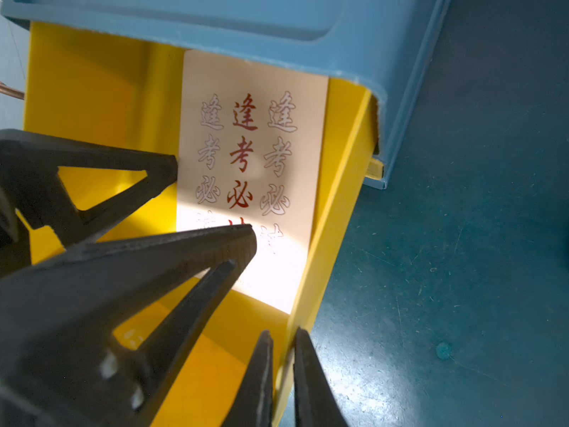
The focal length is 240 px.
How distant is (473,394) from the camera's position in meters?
0.23

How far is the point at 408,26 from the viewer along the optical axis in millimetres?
67

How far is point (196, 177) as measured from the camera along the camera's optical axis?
0.518ft

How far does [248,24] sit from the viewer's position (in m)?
0.07

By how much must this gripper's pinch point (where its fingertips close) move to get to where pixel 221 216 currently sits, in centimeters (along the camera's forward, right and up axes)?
(5.6, -3.7, 4.8)

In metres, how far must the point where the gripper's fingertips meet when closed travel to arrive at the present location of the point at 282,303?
0.05

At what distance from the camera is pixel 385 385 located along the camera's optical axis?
25.7 centimetres

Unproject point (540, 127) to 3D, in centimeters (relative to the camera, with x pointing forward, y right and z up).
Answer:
(22.3, 22.9, 7.2)

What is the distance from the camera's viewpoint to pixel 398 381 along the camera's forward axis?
0.25 metres

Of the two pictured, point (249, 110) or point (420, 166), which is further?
point (420, 166)

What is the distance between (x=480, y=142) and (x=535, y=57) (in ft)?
0.26

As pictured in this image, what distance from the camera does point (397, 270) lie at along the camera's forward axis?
0.26 metres

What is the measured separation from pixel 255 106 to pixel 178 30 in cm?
7.0

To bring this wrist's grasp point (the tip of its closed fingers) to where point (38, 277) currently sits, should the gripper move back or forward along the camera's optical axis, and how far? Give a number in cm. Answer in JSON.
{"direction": "back", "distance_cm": 4.7}

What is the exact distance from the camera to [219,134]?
150 millimetres

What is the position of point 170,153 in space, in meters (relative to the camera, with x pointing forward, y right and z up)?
(0.168, -0.082, 0.040)

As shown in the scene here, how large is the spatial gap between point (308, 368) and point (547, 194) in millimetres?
276

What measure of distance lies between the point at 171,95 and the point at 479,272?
0.30m

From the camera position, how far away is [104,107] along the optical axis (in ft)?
0.53

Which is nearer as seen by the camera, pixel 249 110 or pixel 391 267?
pixel 249 110

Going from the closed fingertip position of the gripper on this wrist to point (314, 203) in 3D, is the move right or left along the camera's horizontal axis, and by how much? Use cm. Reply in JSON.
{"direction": "right", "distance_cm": 1.9}

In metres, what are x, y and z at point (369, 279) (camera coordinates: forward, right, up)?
(0.268, 0.093, -0.067)

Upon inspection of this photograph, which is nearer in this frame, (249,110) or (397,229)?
(249,110)

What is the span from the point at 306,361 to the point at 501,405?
267 mm

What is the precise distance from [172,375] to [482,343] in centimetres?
27.8
